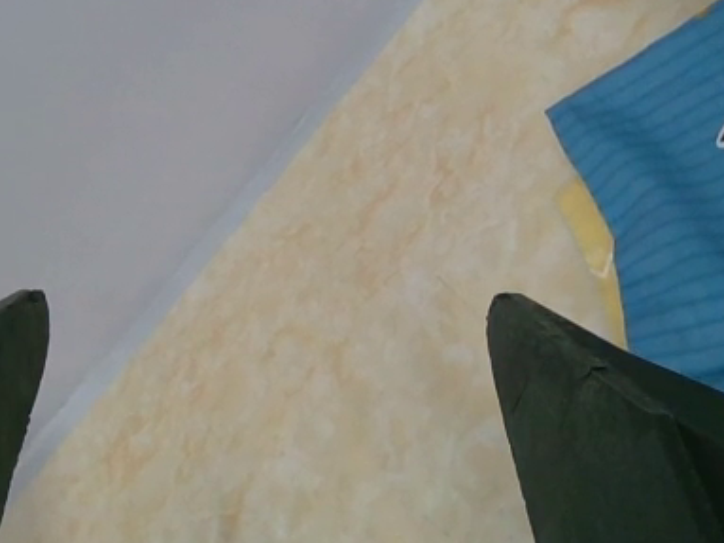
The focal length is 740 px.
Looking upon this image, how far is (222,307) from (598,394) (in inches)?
25.02

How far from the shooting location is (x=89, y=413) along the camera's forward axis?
2.731 feet

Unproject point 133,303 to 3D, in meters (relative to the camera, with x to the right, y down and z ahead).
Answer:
(-0.251, 0.035, 0.797)

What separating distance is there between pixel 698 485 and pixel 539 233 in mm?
427

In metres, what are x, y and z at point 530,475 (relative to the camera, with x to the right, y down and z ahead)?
(0.028, 0.035, 0.134)

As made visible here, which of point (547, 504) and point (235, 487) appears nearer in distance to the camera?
point (547, 504)

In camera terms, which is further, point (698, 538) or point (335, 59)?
point (335, 59)

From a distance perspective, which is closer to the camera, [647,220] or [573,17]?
[647,220]

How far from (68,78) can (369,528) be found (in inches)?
16.92

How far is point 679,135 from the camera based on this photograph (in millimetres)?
431

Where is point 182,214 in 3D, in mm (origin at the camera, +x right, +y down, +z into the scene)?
(-184, -58, 742)

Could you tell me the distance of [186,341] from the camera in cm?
74.4

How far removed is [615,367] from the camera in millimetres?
107

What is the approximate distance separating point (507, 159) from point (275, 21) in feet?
0.824

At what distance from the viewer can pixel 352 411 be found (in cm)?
56.4

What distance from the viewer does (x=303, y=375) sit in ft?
2.004

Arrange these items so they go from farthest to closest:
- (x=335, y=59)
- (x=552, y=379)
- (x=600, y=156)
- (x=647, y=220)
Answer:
(x=335, y=59) → (x=600, y=156) → (x=647, y=220) → (x=552, y=379)

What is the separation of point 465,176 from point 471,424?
0.181 metres

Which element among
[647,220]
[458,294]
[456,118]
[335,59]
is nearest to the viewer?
[647,220]

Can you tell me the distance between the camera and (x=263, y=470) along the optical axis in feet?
1.996

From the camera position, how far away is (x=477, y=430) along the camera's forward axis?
48.7 centimetres

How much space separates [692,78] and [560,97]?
0.338 feet

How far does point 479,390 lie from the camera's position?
1.621ft
